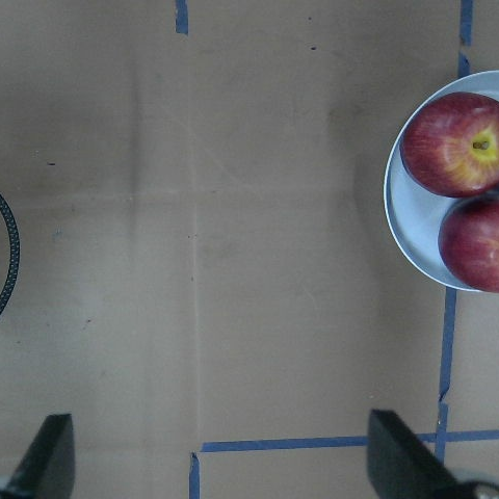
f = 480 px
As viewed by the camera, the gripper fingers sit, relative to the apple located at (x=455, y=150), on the left.
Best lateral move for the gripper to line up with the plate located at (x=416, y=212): right.
